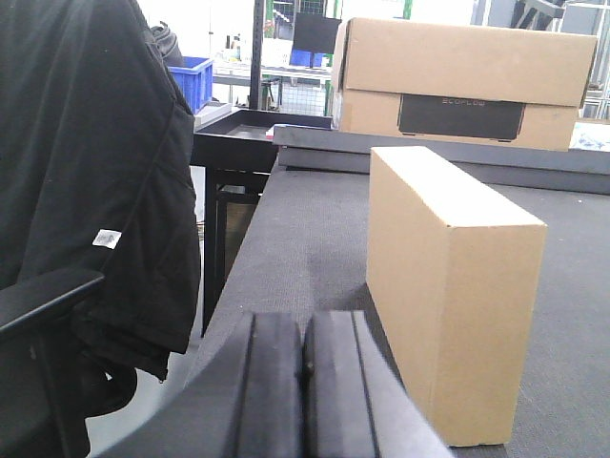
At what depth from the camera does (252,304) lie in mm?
450

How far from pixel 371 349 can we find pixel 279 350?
0.058ft

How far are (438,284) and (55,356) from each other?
614 millimetres

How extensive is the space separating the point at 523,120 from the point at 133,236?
774 mm

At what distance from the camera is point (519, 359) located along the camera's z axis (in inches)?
10.93

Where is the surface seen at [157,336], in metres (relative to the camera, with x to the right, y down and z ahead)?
(-0.236, 0.228, 0.838)

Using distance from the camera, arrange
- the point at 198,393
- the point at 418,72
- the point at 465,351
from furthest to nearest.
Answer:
the point at 418,72 → the point at 465,351 → the point at 198,393

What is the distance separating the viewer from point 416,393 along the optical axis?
315 mm

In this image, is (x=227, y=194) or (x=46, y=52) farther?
(x=227, y=194)

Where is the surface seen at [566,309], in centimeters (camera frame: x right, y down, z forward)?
(28.3, 10.4, 48.4)

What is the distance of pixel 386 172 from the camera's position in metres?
0.397

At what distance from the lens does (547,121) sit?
0.939m

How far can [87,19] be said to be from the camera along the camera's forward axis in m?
0.790

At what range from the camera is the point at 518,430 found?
317 mm

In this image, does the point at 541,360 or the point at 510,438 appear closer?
the point at 510,438

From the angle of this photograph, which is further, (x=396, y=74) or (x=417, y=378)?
(x=396, y=74)

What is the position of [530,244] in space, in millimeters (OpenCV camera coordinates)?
(131, 20, 258)

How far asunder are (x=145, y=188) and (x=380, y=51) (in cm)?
50.4

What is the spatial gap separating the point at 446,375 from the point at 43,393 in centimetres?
68.8

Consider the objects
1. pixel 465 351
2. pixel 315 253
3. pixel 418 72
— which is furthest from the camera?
pixel 418 72

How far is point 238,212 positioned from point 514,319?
125.9cm

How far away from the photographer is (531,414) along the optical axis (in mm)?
332

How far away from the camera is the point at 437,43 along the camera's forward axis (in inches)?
35.00
